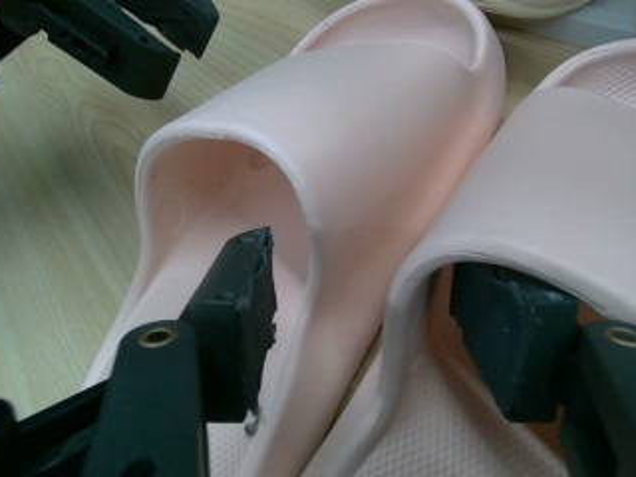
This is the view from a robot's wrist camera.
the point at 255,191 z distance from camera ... 20 cm
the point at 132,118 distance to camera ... 28 cm
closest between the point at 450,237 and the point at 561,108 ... the point at 450,237
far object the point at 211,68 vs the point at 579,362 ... the point at 211,68
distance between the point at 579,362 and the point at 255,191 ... 15 cm
